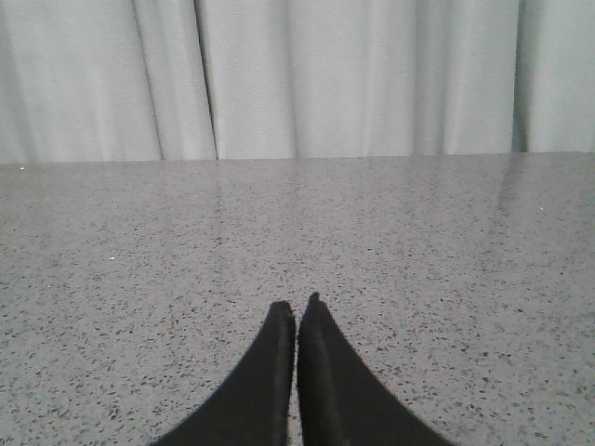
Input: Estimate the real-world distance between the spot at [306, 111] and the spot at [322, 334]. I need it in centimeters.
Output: Just about 53.9 cm.
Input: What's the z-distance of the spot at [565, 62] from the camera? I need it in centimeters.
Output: Depth: 57.9 cm.
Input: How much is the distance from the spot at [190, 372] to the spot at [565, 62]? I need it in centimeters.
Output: Around 58.2 cm.
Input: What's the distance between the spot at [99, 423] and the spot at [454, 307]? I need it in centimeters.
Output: roughly 20.7 cm
